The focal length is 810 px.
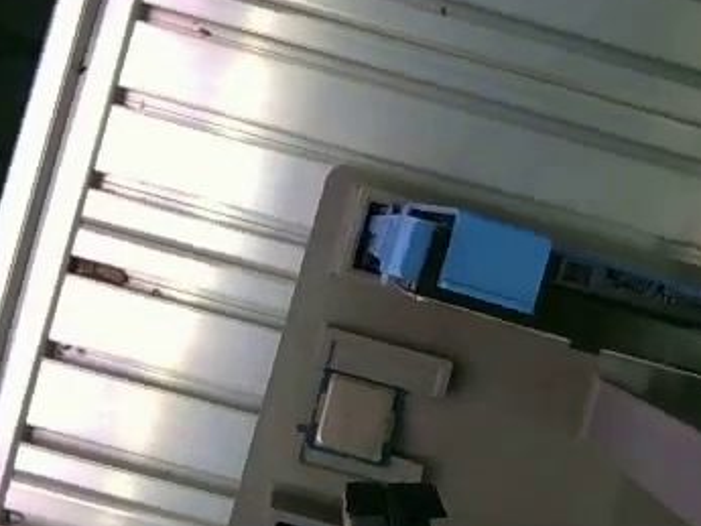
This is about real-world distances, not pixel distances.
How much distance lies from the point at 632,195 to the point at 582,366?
3.25 inches

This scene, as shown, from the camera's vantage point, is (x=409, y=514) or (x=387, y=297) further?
(x=387, y=297)

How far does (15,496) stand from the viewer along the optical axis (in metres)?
0.372

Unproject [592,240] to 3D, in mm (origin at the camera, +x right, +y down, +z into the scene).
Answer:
(112, -11, 375)

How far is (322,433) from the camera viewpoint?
356 millimetres

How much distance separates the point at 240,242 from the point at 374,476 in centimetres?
12.0

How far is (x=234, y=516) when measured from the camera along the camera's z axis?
36.8 cm

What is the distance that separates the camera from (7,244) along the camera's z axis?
363 mm

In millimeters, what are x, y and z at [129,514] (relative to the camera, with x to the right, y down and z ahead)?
(-102, 115, 375)

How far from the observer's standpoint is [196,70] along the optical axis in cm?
36.3

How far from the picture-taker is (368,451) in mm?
357

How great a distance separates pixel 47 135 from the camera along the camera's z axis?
1.182 feet

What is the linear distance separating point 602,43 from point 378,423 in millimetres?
203

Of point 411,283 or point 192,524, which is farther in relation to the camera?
point 192,524

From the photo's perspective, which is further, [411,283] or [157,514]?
[157,514]

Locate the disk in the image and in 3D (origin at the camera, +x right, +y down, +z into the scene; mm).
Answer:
(645, 305), at (80, 11, 220)

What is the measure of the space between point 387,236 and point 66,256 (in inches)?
7.78

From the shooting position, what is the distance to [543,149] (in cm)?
37.3
